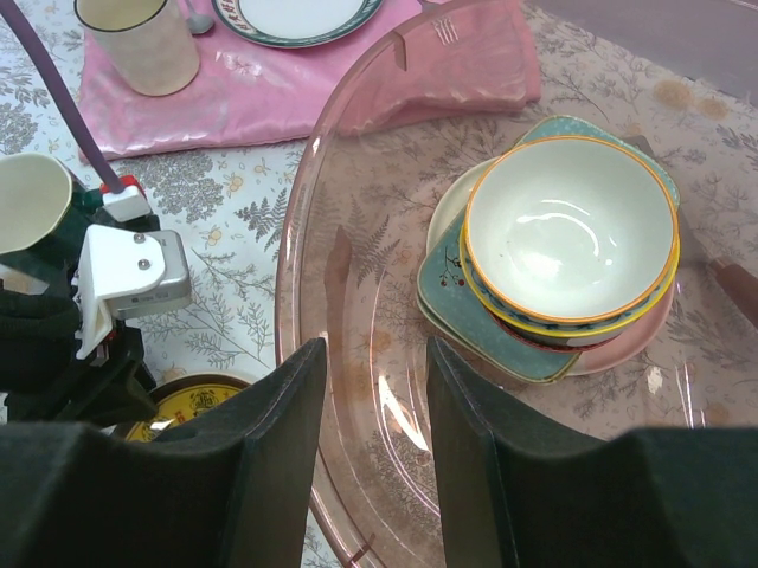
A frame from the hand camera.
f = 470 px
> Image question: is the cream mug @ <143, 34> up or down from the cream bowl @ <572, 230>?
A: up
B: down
A
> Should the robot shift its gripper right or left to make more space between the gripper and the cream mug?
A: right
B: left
A
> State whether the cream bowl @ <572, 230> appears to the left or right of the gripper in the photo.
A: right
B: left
A
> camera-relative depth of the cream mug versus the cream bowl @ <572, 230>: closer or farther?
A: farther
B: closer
A
